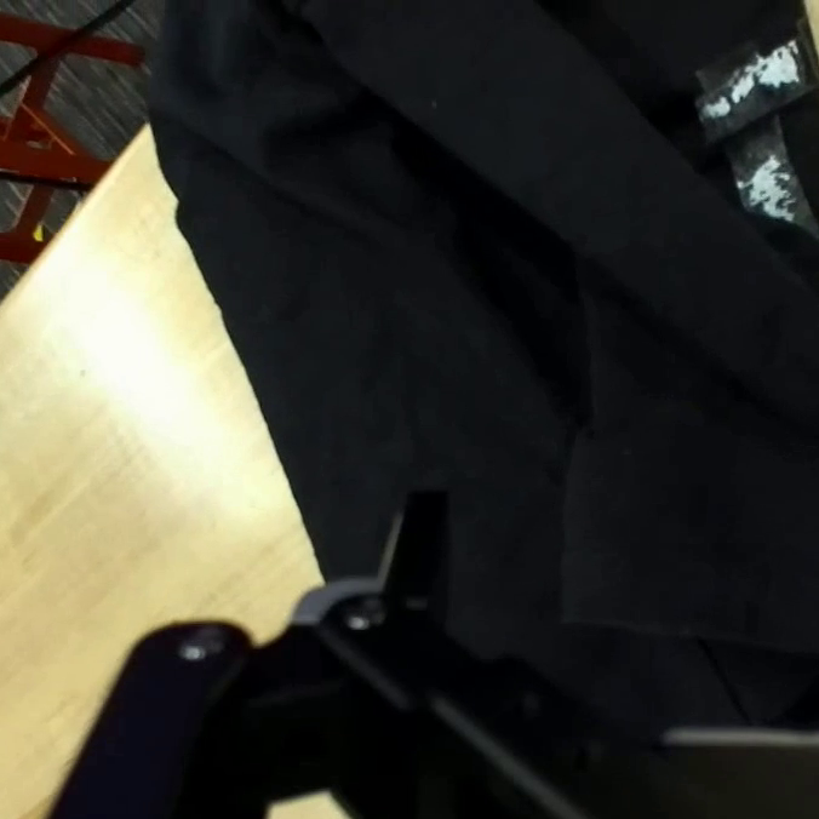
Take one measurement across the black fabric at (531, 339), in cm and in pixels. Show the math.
Physical size ≈ 17.9 cm
Endpoints: (310, 535), (810, 94)
Size in the image = √((810 - 310)² + (535 - 94)²) = 667 px
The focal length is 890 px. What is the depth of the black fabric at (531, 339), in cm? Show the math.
Distance = focal length · physical size / size in the image = 890 · 17.9 / 667 = 23.9 cm
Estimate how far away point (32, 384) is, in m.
0.360
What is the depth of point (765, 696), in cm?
20.0
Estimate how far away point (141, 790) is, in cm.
8.3
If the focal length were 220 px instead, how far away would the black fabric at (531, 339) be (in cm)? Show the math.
Distance = focal length · physical size / size in the image = 220 · 17.9 / 667 = 5.9 cm
